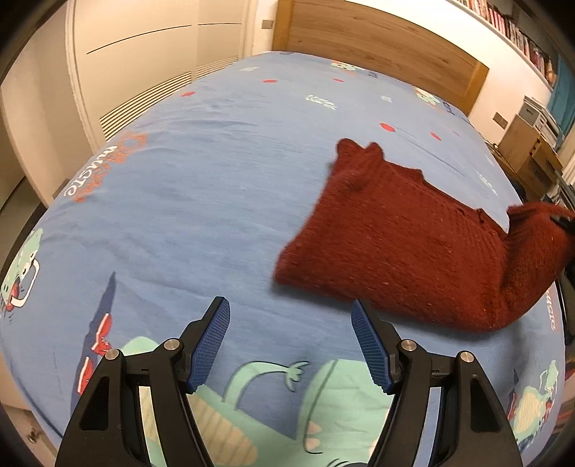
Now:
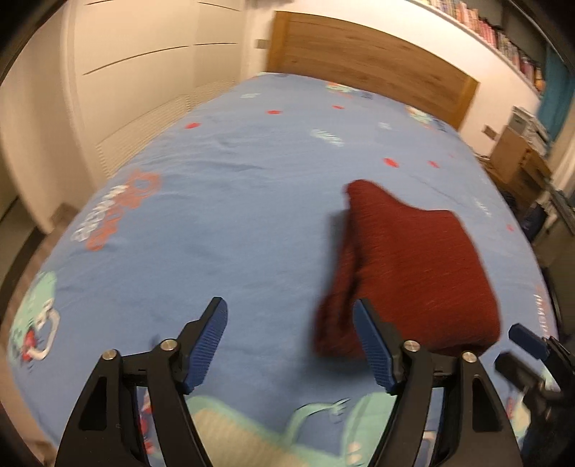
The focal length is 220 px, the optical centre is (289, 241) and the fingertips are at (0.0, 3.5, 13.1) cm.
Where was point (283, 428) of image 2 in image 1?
[224, 389]
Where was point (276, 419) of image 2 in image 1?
[219, 378]
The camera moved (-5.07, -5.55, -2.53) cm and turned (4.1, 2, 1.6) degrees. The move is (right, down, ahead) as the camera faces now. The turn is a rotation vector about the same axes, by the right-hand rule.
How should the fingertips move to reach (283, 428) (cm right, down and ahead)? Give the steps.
Same point in image 1: (224, 389)
Lens distortion: too large to triangulate
Depth ≈ 16.3 cm
Right of the camera ≈ -0.7 cm
Down from the camera ≈ 19.1 cm
From the fingertips = (right, down, depth) − fingertips = (-0.7, 19.1, 16.3) − (0.0, 3.5, 13.1) = (-0.7, 15.6, 3.2) cm
Between the fingers? no
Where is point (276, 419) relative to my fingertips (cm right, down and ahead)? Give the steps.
Same point in image 1: (219, 378)
Lens distortion: too large to triangulate
Depth ≈ 17.0 cm
Right of the camera ≈ -1.3 cm
Down from the camera ≈ 18.3 cm
From the fingertips = (right, down, depth) − fingertips = (-1.3, 18.3, 17.0) − (0.0, 3.5, 13.1) = (-1.3, 14.8, 3.9) cm
Between the fingers? no
